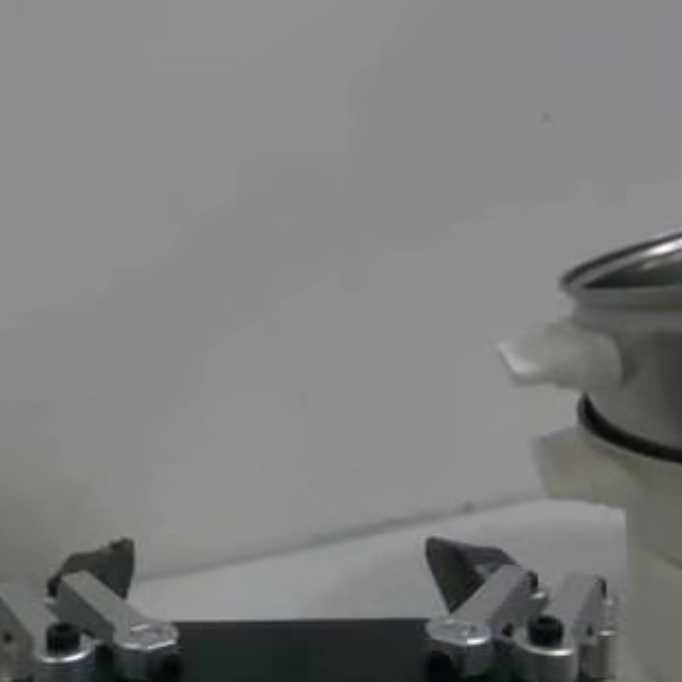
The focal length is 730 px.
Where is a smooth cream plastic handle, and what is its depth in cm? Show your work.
Pixel: (563, 355)
Edge pixels: (501, 356), (621, 356)
Span in pixels = 621 - 501 = 120 px
Physical span ≈ 5.3 cm
Distance from the camera = focal length × physical span / span in pixels = 730 × 5.3 / 120 = 32.2 cm
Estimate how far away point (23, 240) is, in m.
0.686
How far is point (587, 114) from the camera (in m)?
0.602
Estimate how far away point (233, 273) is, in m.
0.667
